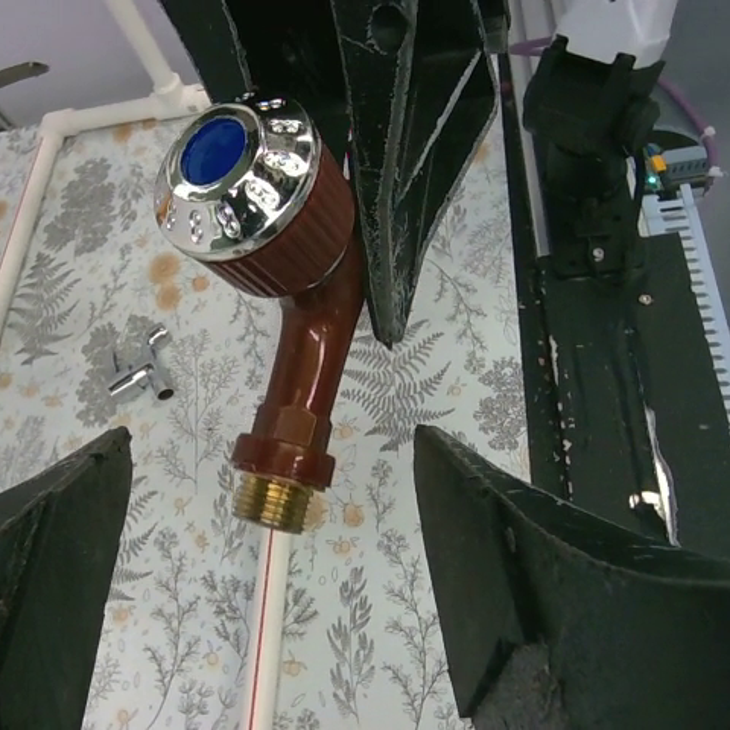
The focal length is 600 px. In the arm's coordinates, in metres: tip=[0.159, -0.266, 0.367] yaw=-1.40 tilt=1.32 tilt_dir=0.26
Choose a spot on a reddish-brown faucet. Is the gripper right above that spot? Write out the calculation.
Reddish-brown faucet: at (251, 190)
Where the gripper would land: (271, 445)
Gap right in the image ≈ 0.017 m, after correcting for the viewing angle (in raw pixels, the point is left of the landing spot)
Gap up in the image ≈ 0.032 m
Image right, in the arm's axes = (cos(yaw), sin(yaw)) = (cos(-1.40), sin(-1.40)) = (0.170, -0.985)
Image up, in the arm's axes = (-sin(yaw), cos(yaw)) = (0.985, 0.170)
Move = gap right * image right + gap up * image up = 0.017 * (0.170, -0.985) + 0.032 * (0.985, 0.170) = (0.034, -0.011) m
Target = tip + move = (0.159, -0.266) + (0.034, -0.011) = (0.193, -0.277) m
Length of the move = sqrt(0.034^2 + (-0.011)^2) = 0.036 m
Lined up (within 0.02 m)? 0.036 >= 0.02, so no
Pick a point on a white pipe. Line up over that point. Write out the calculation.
White pipe: at (276, 548)
Where the gripper would land: (271, 445)
Gap right in the image ≈ -0.119 m
Gap up in the image ≈ 0.027 m, after correcting for the viewing angle (in raw pixels, the point is below the landing spot)
Image right, in the arm's axes = (cos(yaw), sin(yaw)) = (cos(-1.40), sin(-1.40)) = (0.170, -0.985)
Image up, in the arm's axes = (-sin(yaw), cos(yaw)) = (0.985, 0.170)
Move = gap right * image right + gap up * image up = -0.119 * (0.170, -0.985) + 0.027 * (0.985, 0.170) = (0.006, 0.122) m
Target = tip + move = (0.159, -0.266) + (0.006, 0.122) = (0.165, -0.144) m
Length of the move = sqrt(0.006^2 + 0.122^2) = 0.122 m
Lined up before the move (within 0.02 m)? 0.122 >= 0.02, so no
